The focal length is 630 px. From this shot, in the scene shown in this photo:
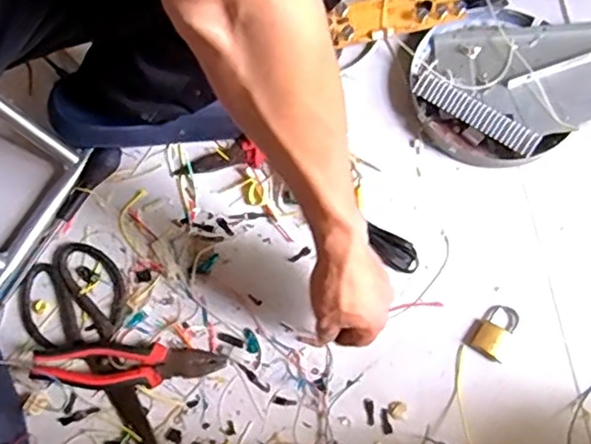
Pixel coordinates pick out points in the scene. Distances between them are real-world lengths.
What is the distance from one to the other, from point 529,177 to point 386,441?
0.33 meters

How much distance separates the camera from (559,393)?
65.8cm

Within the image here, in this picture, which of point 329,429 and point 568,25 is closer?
point 329,429

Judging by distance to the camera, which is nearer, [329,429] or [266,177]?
[329,429]

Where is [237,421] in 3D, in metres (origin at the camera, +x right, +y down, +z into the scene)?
(-0.060, 0.207, 0.655)

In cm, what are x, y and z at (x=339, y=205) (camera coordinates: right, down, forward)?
(3.3, -1.2, 46.7)

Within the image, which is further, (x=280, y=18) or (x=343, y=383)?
(x=343, y=383)

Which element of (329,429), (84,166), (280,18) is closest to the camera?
(280,18)

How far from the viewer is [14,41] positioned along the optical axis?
42.4 centimetres

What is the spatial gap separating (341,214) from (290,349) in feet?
0.83

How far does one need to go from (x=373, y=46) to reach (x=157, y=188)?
12.48 inches

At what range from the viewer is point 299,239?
71.3 cm

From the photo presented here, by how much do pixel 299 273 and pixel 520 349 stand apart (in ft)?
0.82

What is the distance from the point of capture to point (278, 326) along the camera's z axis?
684 millimetres

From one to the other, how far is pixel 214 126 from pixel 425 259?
0.930ft

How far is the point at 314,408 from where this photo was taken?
65.6 centimetres

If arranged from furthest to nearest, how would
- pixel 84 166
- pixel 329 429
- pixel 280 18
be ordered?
pixel 84 166
pixel 329 429
pixel 280 18

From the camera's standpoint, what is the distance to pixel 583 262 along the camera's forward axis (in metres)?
0.70

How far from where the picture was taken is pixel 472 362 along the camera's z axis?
0.67 meters

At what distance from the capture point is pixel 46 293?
0.70 meters

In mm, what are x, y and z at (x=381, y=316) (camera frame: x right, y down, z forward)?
(78, 86, 573)

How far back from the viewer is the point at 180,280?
2.283 ft

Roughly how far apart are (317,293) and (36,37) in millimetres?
295
